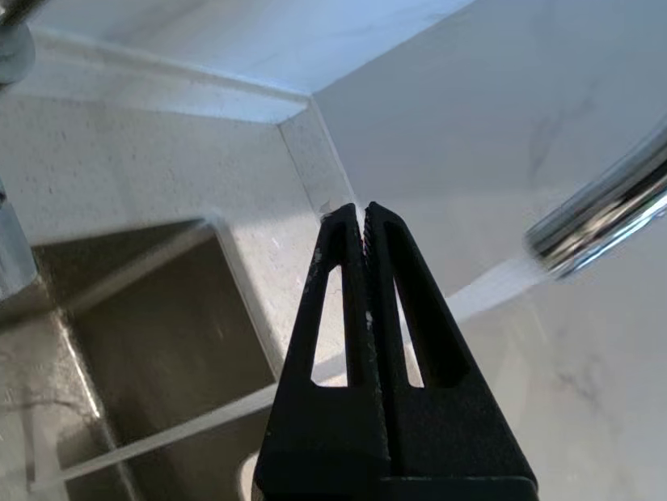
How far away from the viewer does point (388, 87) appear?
0.54 m

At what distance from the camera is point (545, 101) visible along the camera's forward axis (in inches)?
19.30

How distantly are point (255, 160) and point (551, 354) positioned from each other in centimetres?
36.0

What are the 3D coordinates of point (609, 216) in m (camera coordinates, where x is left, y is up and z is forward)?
(-0.093, 0.012, 0.182)

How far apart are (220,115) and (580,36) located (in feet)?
1.11

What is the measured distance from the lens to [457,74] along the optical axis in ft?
1.69

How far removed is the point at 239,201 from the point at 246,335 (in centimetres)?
13.5

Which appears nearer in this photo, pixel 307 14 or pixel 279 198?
pixel 307 14

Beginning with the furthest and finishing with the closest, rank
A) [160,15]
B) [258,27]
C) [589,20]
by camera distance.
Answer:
1. [589,20]
2. [258,27]
3. [160,15]

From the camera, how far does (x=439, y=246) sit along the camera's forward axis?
1.798 ft

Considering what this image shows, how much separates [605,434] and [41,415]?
1.750 feet

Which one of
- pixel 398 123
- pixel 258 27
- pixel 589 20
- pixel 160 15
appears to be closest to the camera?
pixel 160 15

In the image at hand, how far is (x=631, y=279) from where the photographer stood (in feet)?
1.61

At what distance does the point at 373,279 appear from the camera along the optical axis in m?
0.11

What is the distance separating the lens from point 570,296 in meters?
0.51

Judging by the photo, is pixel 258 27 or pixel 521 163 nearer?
pixel 258 27

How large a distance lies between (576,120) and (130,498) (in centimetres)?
54.9

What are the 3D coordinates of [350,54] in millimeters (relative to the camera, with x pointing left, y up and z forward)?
(-17, 195, 526)

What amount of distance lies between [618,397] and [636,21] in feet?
1.11

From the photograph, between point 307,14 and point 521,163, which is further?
point 521,163

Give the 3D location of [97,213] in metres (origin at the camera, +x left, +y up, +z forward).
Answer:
(0.166, 0.026, 0.366)

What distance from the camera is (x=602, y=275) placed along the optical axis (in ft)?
1.64

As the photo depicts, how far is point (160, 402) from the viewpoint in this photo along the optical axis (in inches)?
19.14
